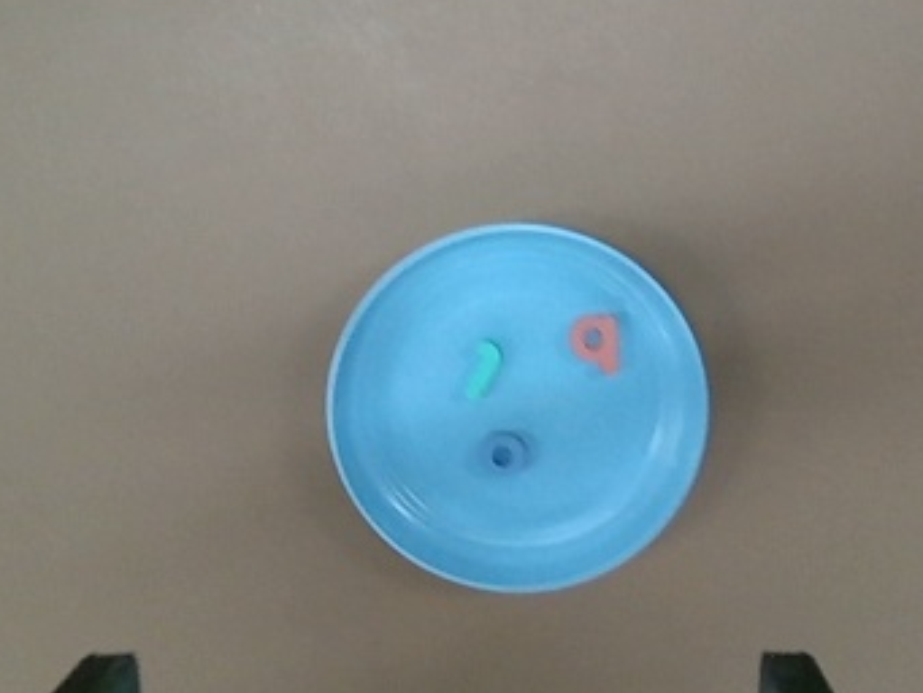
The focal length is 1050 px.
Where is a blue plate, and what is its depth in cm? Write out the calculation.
Pixel: (429, 510)
Edges: (326, 408), (710, 408)
Span in pixels = 710 − 326 = 384 px
True span ≈ 19.9 cm
Distance = focal length × true span ÷ span in pixels = 1050 × 19.9 ÷ 384 = 54.4 cm
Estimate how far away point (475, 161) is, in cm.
54.9
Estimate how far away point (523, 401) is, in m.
0.56
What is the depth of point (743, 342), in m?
0.57
